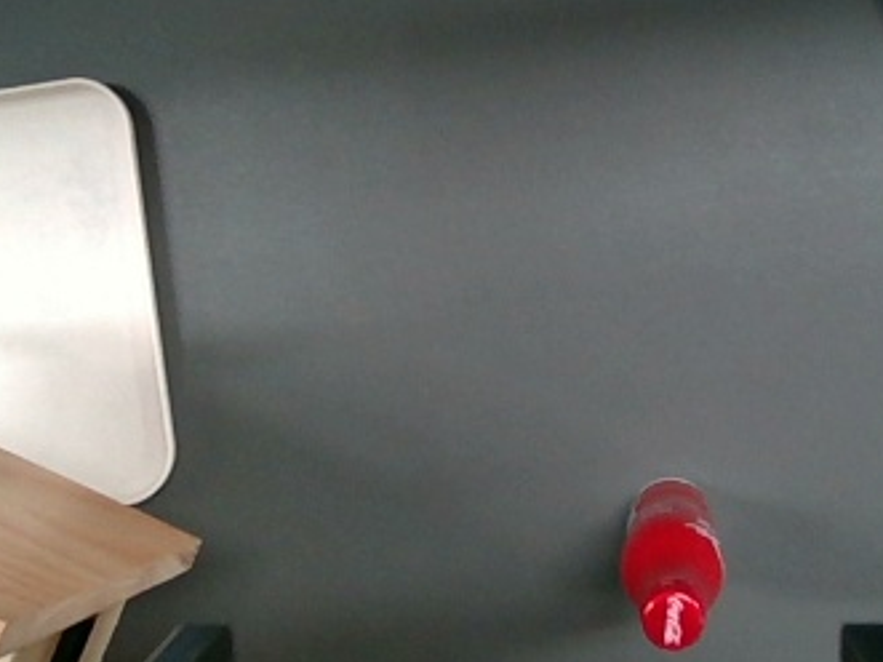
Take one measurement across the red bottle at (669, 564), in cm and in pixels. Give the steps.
Actual size ≈ 4.8 cm
Endpoints: (622, 564), (721, 564)
Size in pixels = 721 - 622 = 99 px
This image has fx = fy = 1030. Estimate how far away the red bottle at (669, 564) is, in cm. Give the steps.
Depth = focal length · actual size / size in pixels = 1030 · 4.8 / 99 = 49.9 cm
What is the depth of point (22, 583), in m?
0.372
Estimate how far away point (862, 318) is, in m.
0.621
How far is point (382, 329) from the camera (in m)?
0.637
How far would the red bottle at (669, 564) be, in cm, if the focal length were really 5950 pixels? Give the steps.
Depth = focal length · actual size / size in pixels = 5950 · 4.8 / 99 = 288.5 cm
